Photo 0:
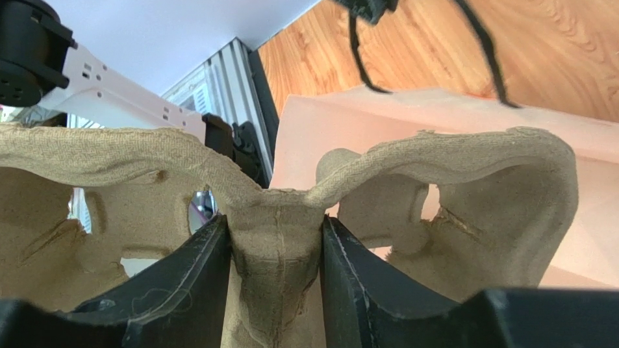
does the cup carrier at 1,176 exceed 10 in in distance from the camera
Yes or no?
no
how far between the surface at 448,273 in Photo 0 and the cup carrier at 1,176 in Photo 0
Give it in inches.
6.1
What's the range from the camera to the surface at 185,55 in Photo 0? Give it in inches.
33.3
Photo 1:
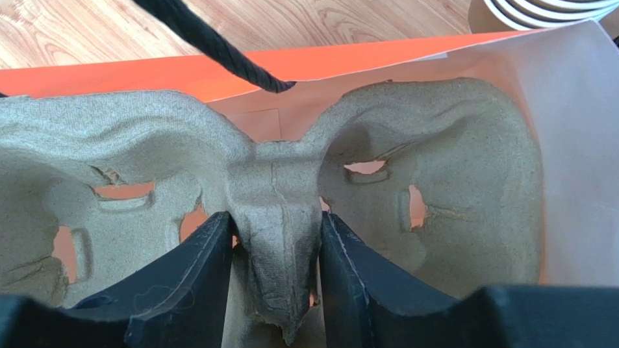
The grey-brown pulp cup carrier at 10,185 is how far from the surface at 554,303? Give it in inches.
5.8
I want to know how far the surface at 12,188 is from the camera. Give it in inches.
5.0
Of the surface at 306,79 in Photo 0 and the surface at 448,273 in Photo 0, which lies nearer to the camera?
surface at 448,273 in Photo 0
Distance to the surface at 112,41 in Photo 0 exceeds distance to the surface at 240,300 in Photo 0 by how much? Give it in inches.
25.6
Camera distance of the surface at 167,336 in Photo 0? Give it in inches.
2.5
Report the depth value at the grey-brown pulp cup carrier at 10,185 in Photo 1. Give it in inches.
4.9
